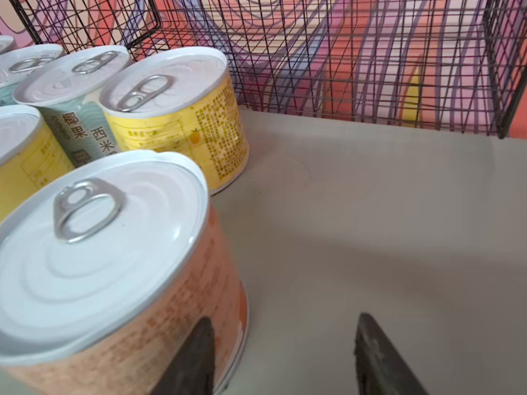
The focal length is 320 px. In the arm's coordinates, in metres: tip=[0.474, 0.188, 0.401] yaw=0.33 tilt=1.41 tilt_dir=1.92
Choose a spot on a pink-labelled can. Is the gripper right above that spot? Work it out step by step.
Pink-labelled can: at (93, 280)
Where the gripper would land: (289, 385)
Gap right in the picture ~ -0.046 m
Gap up in the picture ~ 0.004 m
Picture right, in the arm's axes = (cos(yaw), sin(yaw)) = (cos(0.33), sin(0.33)) = (0.946, 0.324)
Picture up, in the arm's axes = (-sin(yaw), cos(yaw)) = (-0.324, 0.946)
Move = gap right * picture right + gap up * picture up = -0.046 * (0.946, 0.324) + 0.004 * (-0.324, 0.946) = (-0.045, -0.011) m
Target = tip + move = (0.474, 0.188) + (-0.045, -0.011) = (0.429, 0.177) m
Length of the move = sqrt((-0.045)**2 + (-0.011)**2) = 0.046 m
Lined up (within 0.02 m)? 0.046 >= 0.02, so no
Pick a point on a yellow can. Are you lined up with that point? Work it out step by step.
Yellow can: at (169, 102)
Where the gripper would land: (289, 385)
Gap right in the picture ~ -0.052 m
Gap up in the picture ~ 0.104 m
Picture right, in the arm's axes = (cos(yaw), sin(yaw)) = (cos(0.33), sin(0.33)) = (0.946, 0.324)
Picture up, in the arm's axes = (-sin(yaw), cos(yaw)) = (-0.324, 0.946)
Move = gap right * picture right + gap up * picture up = -0.052 * (0.946, 0.324) + 0.104 * (-0.324, 0.946) = (-0.083, 0.082) m
Target = tip + move = (0.474, 0.188) + (-0.083, 0.082) = (0.391, 0.270) m
Length of the move = sqrt((-0.083)**2 + 0.082**2) = 0.117 m
Lined up (within 0.02 m)? 0.117 >= 0.02, so no
